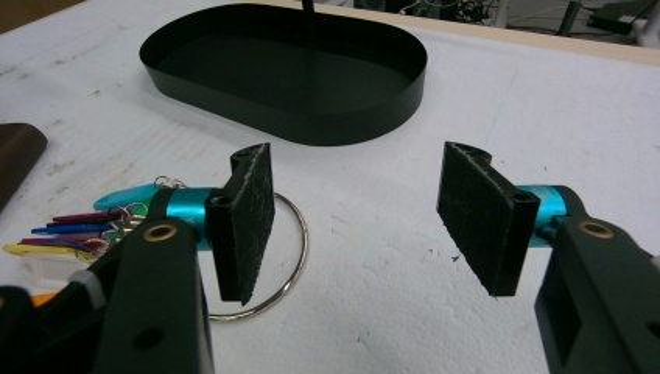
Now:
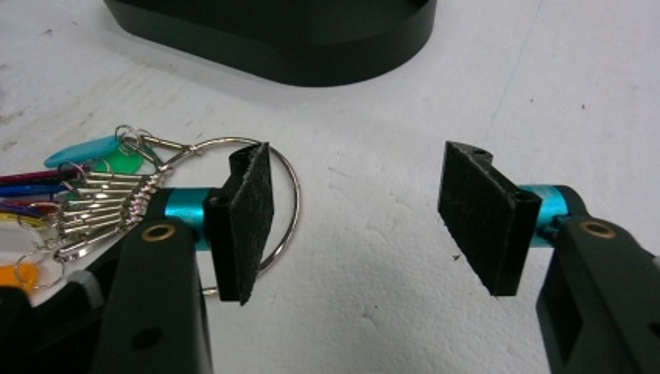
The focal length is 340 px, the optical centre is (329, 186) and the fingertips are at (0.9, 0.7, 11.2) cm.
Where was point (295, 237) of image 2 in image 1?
[302, 274]
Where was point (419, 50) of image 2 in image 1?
[410, 117]
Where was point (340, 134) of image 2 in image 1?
[342, 187]
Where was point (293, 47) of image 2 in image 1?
[304, 115]
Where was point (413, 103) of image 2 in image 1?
[404, 162]
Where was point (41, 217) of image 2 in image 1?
[91, 251]
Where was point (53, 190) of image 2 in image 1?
[102, 229]
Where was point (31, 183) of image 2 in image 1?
[85, 222]
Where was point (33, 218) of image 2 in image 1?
[86, 252]
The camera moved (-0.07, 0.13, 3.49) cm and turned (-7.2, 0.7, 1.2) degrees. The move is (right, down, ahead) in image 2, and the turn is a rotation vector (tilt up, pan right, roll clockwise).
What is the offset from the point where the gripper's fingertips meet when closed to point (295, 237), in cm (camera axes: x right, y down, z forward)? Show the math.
In image 1: (302, 274)
Lens distortion: small
With the camera's turn undone = (302, 274) rotated by (7.2, -0.7, -1.2) degrees = (300, 230)
Shift in y = 230 − 237 = -7 px, too small to triangulate
Depth ≈ 15.6 cm
Right of the camera = (x − centre x) × depth ÷ focal length = (295 − 329) × 15.6 ÷ 340 = -1.6 cm
Down from the camera = (y − centre y) × depth ÷ focal length = (237 − 186) × 15.6 ÷ 340 = 2.3 cm
From the fingertips = (right, down, depth) − fingertips = (-1.6, 2.3, 15.6) − (0.9, 0.7, 11.2) = (-2.5, 1.6, 4.4) cm
Would the fingertips close on that exact spot? no
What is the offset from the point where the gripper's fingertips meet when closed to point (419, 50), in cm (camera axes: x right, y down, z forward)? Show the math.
In image 1: (410, 117)
Lens distortion: small
With the camera's turn undone = (410, 117) rotated by (7.2, -0.7, -1.2) degrees = (406, 70)
Shift in y = 70 − 50 = 20 px
Pixels from centre = 70 − 186 = -116 px
Depth = (focal length × move down − pixels from centre × move ahead) ÷ shift = (340 × 0.13 − (-116) × 3.49) ÷ 20 = (44.2 − (-404.84)) ÷ 20 = 449.04 ÷ 20 = 22.5 cm
Right of the camera = (x − centre x) × depth ÷ focal length = (419 − 329) × 22.5 ÷ 340 = 6.0 cm
Down from the camera = (y − centre y) × depth ÷ focal length = (50 − 186) × 22.5 ÷ 340 = -9.0 cm
From the fingertips = (right, down, depth) − fingertips = (6.0, -9.0, 22.5) − (0.9, 0.7, 11.2) = (5.1, -9.7, 11.3) cm
Would the fingertips close on that exact spot? no
